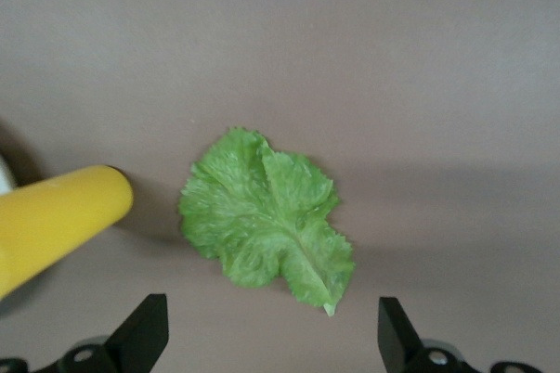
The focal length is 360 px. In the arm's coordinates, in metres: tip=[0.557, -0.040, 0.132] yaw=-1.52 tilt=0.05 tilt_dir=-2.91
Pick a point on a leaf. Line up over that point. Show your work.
Leaf: at (256, 204)
Where the gripper would land: (282, 225)
Error right in the image ≈ -0.020 m
Error up in the image ≈ 0.017 m
Image right, in the arm's axes = (cos(yaw), sin(yaw)) = (cos(-1.52), sin(-1.52)) = (0.051, -0.999)
Image up, in the arm's axes = (-sin(yaw), cos(yaw)) = (0.999, 0.051)
Move = error right * image right + error up * image up = -0.020 * (0.051, -0.999) + 0.017 * (0.999, 0.051) = (0.016, 0.021) m
Goal = tip + move = (0.557, -0.040) + (0.016, 0.021) = (0.573, -0.019) m
Distance to move = sqrt(0.016^2 + 0.021^2) = 0.026 m
Lined up before the move (within 0.02 m)? 0.026 >= 0.02, so no
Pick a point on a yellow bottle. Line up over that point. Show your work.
Yellow bottle: at (52, 214)
Where the gripper would land: (282, 225)
Error right in the image ≈ -0.120 m
Error up in the image ≈ 0.035 m
Image right, in the arm's axes = (cos(yaw), sin(yaw)) = (cos(-1.52), sin(-1.52)) = (0.051, -0.999)
Image up, in the arm's axes = (-sin(yaw), cos(yaw)) = (0.999, 0.051)
Move = error right * image right + error up * image up = -0.120 * (0.051, -0.999) + 0.035 * (0.999, 0.051) = (0.029, 0.122) m
Goal = tip + move = (0.557, -0.040) + (0.029, 0.122) = (0.586, 0.082) m
Distance to move = sqrt(0.029^2 + 0.122^2) = 0.125 m
Lined up before the move (within 0.02 m)? 0.125 >= 0.02, so no
